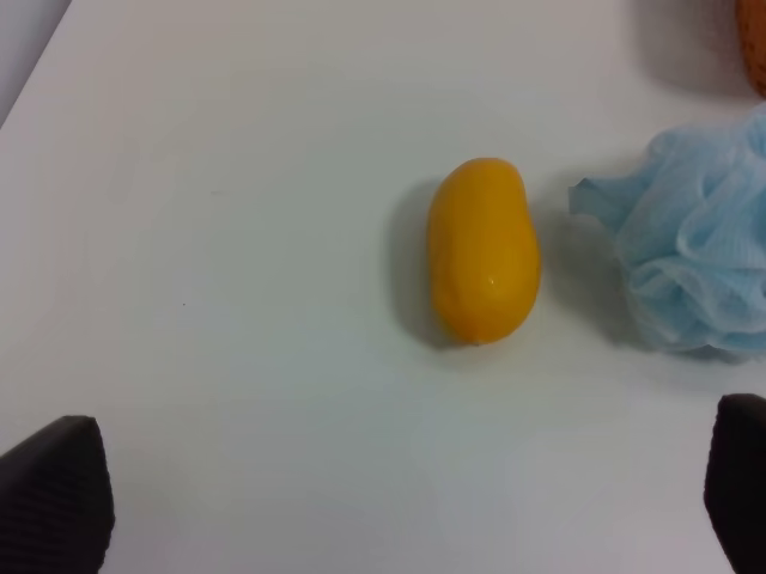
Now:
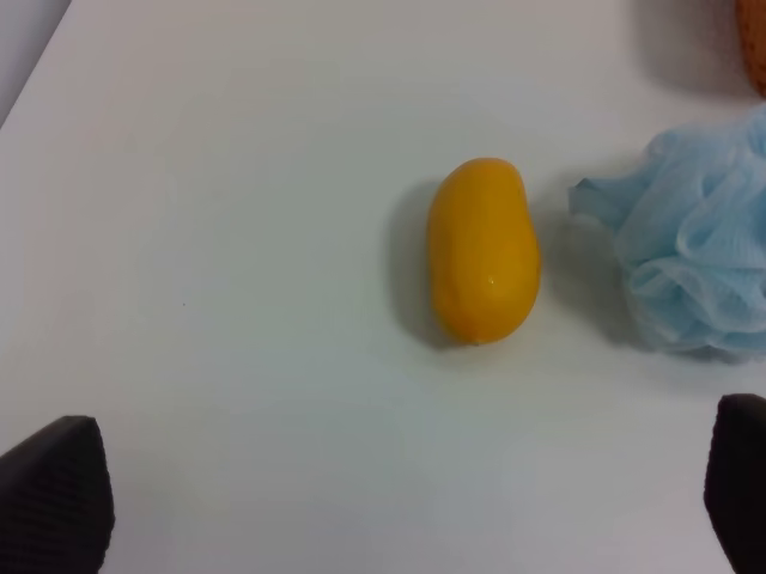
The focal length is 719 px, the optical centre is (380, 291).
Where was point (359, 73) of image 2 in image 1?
[357, 259]
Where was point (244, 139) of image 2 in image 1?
[256, 346]
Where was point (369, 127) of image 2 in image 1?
[376, 312]
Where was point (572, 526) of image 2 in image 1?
out of view
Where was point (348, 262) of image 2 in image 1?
[380, 460]
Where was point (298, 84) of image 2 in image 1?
[300, 280]
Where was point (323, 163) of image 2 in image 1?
[338, 357]
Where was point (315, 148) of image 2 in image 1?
[327, 343]
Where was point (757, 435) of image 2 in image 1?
on the gripper
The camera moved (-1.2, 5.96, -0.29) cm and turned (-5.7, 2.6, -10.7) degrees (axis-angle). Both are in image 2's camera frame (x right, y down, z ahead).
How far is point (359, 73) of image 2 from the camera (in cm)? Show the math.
Match in image 1: (357, 259)
Lens distortion: small
With the camera's turn undone = (357, 259) rotated by (5.7, -2.6, 10.7) degrees = (337, 180)
Shift in y = 180 − 73 = 107 px
Pixels from centre = 180 − 291 = -111 px
Depth = (focal length × move down − pixels from centre × move ahead) / shift = (719 × 5.96 − (-111) × (-0.29)) / 107 = (4285.24 − 32.19) / 107 = 4253.05 / 107 = 39.7 cm
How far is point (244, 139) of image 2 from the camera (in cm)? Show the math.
Match in image 1: (256, 346)
Lens distortion: small
With the camera's turn undone = (256, 346) rotated by (5.7, -2.6, 10.7) degrees = (221, 248)
Shift in y = 248 − 139 = 109 px
Pixels from centre = 248 − 291 = -43 px
Depth = (focal length × move down − pixels from centre × move ahead) / shift = (719 × 5.96 − (-43) × (-0.29)) / 109 = (4285.24 − 12.47) / 109 = 4272.77 / 109 = 39.2 cm
